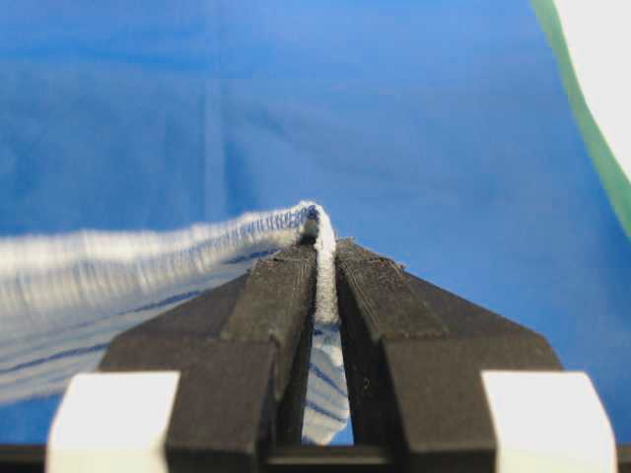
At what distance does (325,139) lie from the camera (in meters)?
0.400

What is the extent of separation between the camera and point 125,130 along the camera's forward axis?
377 millimetres

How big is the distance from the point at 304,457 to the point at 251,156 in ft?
1.055

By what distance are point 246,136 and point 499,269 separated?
17.3 cm

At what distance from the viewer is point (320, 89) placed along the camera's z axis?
16.55 inches

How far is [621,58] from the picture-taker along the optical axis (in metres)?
0.490

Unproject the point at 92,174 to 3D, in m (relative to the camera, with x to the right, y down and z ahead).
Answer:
(-0.121, -0.033, 0.357)

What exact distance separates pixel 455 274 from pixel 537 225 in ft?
0.235

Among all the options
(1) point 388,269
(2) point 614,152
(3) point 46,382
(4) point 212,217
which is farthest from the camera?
(2) point 614,152

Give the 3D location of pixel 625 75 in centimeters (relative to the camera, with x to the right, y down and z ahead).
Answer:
(24.7, -12.1, 48.0)

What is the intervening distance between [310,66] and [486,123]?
0.418 ft

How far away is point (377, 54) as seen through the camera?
446 mm

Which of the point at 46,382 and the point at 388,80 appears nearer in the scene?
the point at 46,382

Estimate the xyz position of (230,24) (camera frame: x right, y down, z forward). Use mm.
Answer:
(-52, -145, 436)

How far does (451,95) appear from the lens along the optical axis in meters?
0.438

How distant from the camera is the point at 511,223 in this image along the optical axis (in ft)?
1.284

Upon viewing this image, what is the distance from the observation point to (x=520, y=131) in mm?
433

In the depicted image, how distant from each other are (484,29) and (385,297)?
1.414 feet

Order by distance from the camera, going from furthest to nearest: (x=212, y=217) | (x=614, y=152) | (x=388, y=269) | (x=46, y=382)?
(x=614, y=152) > (x=212, y=217) > (x=46, y=382) > (x=388, y=269)

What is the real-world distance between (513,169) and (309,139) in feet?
0.450

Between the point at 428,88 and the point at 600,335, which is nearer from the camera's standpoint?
the point at 600,335

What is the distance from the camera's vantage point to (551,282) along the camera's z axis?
375mm
